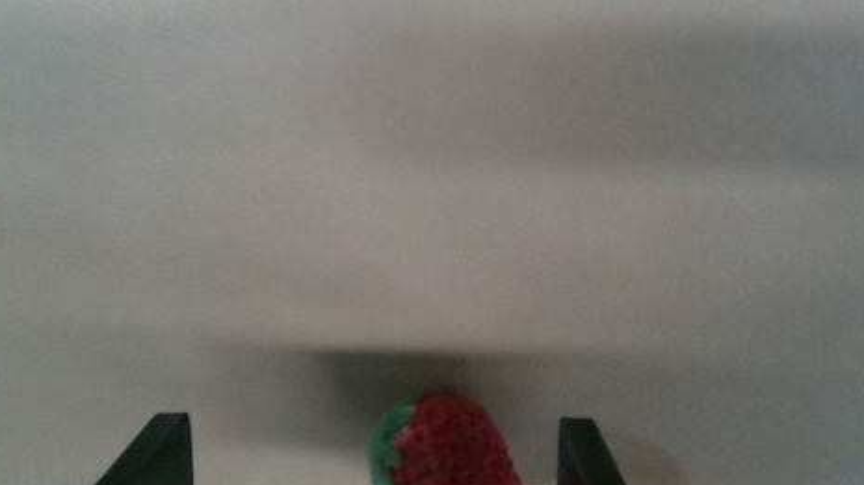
How much distance separates the camera from the red strawberry at pixel (443,471)? Report lengths in centimetres. Round it. Digits only. -> 16
Is the red strawberry at pixel (443,471) right of the gripper or left of it? -> right
